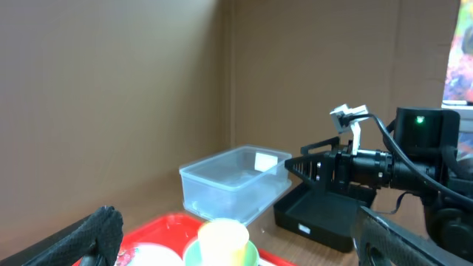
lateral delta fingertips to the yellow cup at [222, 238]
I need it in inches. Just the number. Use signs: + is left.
0.8
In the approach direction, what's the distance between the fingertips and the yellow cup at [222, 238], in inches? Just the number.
7.2
